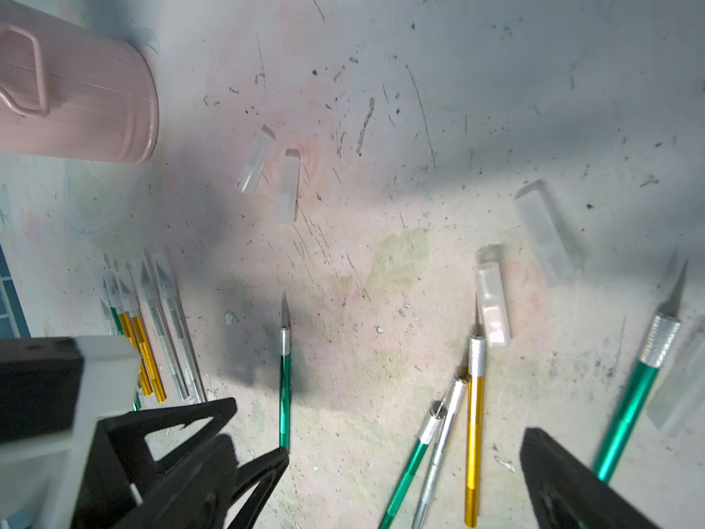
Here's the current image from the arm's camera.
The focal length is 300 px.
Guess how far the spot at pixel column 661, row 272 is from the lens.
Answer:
~0.114 m
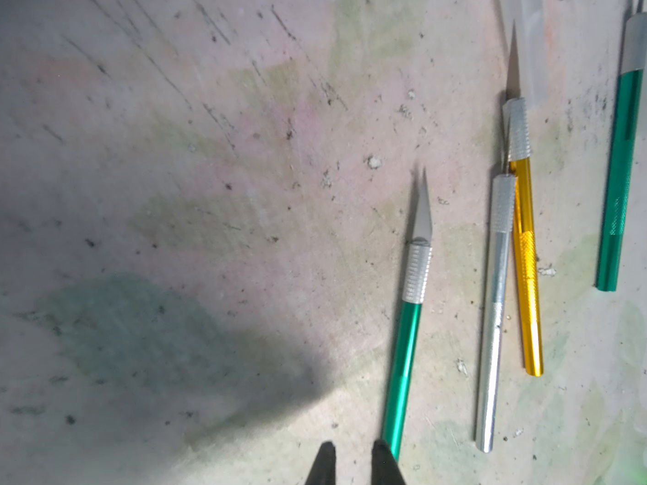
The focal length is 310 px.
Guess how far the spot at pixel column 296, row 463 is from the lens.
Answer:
~0.107 m
